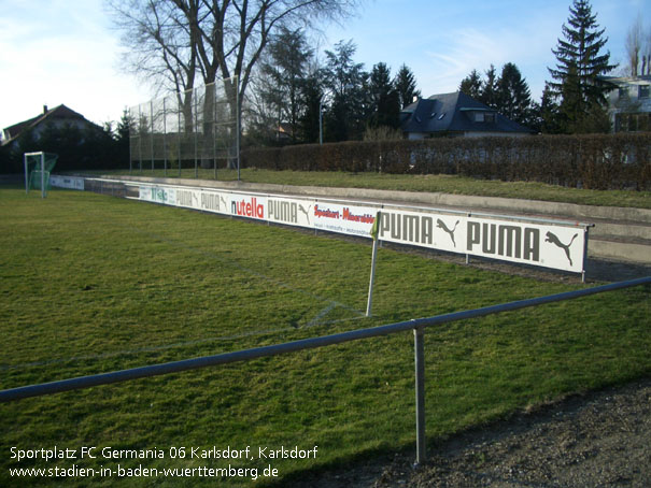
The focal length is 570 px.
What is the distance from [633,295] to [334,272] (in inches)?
202

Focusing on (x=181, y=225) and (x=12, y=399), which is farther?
(x=181, y=225)

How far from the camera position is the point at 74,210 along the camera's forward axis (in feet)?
83.9

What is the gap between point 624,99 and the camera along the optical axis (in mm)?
50812

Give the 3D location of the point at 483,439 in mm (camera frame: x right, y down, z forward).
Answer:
(1159, 1431, 4184)

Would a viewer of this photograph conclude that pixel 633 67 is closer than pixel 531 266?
No

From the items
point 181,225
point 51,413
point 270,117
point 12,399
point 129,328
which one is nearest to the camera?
point 12,399

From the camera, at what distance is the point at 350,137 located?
2648 inches

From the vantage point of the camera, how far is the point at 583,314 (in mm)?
7684

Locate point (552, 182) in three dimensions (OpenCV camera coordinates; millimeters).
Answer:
(8237, -2245, 20719)

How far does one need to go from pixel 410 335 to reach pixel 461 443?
2916 mm

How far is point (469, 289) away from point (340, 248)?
5090 millimetres

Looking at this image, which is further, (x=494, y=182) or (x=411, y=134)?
(x=411, y=134)

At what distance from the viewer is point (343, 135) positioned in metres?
64.7

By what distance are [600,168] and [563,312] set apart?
41.4ft

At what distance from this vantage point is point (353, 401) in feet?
16.4

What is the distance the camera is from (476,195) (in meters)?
19.4

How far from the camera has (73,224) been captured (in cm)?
1994

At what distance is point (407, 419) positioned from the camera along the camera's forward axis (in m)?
4.54

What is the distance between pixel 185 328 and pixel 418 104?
68744mm

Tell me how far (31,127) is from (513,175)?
57.0 meters

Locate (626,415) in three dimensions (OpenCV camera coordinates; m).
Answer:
(2.41, 1.37, 4.57)

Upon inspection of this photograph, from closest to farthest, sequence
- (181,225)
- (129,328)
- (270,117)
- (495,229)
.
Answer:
1. (129,328)
2. (495,229)
3. (181,225)
4. (270,117)
